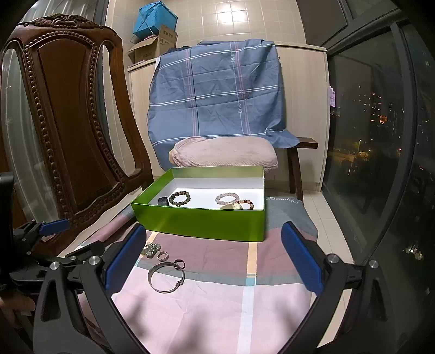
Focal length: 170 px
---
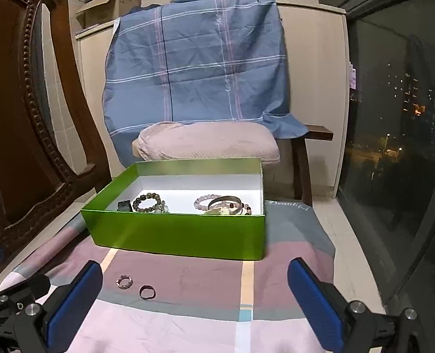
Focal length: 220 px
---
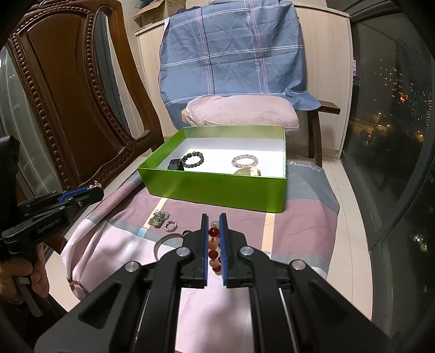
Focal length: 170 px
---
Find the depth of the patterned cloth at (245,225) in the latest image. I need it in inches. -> Approximately 9.8 inches.
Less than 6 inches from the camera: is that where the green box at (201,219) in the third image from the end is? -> No.
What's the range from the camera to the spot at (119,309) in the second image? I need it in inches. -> Approximately 8.2 inches.
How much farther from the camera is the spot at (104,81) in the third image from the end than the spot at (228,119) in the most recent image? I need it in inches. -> 20.3 inches.
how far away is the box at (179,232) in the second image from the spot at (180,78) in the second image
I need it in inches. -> Approximately 37.1 inches.
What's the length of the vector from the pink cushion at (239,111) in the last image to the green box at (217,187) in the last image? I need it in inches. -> Approximately 12.3 inches.
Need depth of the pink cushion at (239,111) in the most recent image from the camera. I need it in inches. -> Approximately 18.8 inches.
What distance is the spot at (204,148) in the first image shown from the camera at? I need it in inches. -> Approximately 24.6 inches.
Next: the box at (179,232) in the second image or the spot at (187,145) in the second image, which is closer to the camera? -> The box at (179,232) in the second image.
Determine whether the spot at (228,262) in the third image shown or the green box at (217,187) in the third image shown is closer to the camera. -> The spot at (228,262) in the third image shown.
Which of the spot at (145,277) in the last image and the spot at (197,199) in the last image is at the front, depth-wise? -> The spot at (145,277) in the last image.
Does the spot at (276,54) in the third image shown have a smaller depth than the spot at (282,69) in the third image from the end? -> Yes.
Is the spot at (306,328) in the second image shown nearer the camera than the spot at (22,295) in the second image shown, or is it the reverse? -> The spot at (22,295) in the second image shown.
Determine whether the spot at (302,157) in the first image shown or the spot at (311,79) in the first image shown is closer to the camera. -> The spot at (311,79) in the first image shown.
